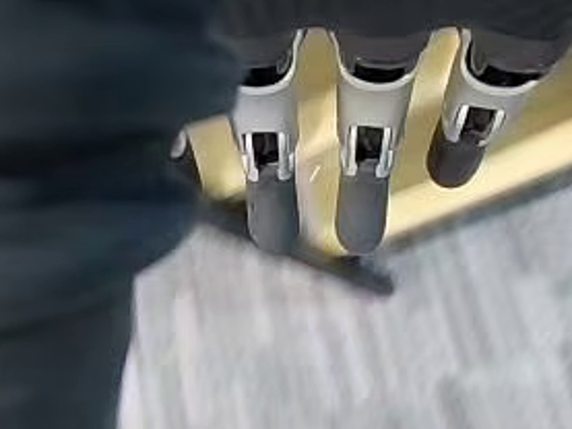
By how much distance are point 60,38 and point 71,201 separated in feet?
0.04

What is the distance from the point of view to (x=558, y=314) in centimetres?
53.9

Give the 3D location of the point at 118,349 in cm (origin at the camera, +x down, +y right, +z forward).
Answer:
(1.3, -1.7, 6.2)

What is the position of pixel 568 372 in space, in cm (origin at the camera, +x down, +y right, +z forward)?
(13.7, 24.6, 52.4)

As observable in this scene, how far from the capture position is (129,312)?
6.4 centimetres

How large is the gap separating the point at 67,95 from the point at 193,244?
0.76 meters

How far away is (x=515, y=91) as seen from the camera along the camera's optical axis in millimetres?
133

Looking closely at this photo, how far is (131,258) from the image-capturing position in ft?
0.19

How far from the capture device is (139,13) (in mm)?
48

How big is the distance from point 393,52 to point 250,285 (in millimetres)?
625

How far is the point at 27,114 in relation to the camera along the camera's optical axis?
47 mm

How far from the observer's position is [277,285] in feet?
2.33

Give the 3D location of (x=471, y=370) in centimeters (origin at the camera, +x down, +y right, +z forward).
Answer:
(14.6, 17.4, 56.9)

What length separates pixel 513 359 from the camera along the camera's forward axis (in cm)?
55.1

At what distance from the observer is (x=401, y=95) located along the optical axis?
13.9 cm

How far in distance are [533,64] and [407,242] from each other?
1.736ft

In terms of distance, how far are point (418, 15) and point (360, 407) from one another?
0.59 meters
